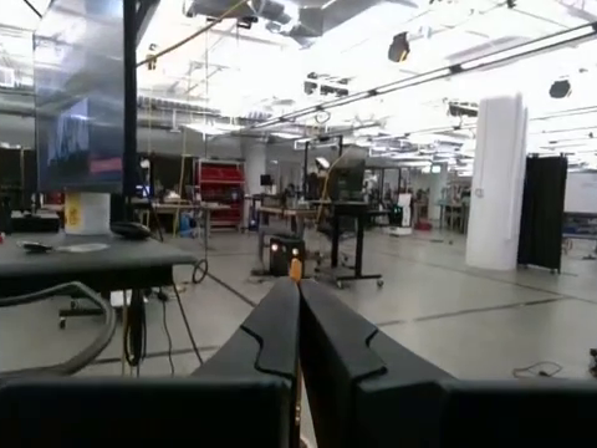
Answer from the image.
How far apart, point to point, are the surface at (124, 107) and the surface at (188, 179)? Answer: 5.2 m
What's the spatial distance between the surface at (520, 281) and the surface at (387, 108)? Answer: 2.9 m
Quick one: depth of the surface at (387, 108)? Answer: 6.0 m
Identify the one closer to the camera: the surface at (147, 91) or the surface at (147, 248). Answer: the surface at (147, 248)
